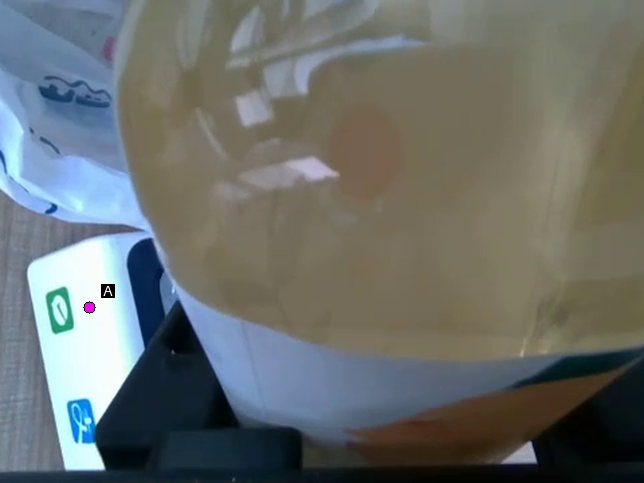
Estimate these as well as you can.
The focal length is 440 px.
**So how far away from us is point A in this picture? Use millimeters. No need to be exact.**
The distance between the camera and point A comes out to 178 millimetres.

